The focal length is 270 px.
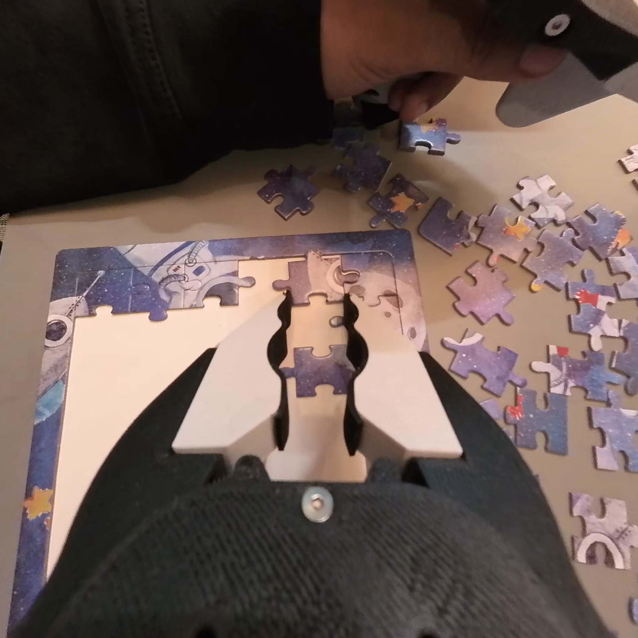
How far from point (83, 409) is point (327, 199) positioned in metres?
0.184

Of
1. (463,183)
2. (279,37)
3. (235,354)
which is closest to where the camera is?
(235,354)

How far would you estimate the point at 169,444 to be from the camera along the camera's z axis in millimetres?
64

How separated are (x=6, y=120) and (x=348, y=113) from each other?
190 mm

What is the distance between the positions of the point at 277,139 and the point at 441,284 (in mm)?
133

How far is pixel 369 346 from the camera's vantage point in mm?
95

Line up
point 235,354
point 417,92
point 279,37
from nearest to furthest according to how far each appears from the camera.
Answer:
point 235,354 < point 279,37 < point 417,92

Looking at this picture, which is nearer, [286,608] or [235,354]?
[286,608]

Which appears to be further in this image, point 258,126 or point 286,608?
point 258,126

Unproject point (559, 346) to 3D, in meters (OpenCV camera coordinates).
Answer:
(0.139, 0.016, 0.154)

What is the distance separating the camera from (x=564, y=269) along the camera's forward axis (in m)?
0.166

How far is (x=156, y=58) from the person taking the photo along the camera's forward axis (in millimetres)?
120

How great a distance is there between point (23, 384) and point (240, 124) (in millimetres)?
185

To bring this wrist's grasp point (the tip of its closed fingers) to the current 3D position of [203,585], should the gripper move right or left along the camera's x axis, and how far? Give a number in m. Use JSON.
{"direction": "left", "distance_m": 0.017}

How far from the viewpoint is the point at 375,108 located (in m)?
0.170

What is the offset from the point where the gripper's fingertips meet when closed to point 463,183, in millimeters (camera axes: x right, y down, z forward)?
(95, -75, 24)

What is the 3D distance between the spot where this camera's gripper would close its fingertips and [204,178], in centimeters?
10.9

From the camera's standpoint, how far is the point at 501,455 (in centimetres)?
6.2

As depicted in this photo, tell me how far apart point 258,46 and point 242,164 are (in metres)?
0.066

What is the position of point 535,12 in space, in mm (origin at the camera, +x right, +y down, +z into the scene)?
(64, -91, 79)

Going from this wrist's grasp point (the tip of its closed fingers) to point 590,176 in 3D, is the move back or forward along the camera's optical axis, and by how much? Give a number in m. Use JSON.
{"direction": "forward", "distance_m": 0.026}

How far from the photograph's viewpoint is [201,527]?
47 mm

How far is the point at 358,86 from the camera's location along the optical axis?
0.425 ft

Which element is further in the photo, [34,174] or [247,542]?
[34,174]

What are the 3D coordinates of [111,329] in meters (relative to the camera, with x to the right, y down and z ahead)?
(-0.119, 0.006, 0.153)

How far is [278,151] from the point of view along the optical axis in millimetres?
179

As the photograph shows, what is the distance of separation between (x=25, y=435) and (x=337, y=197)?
21.9 centimetres
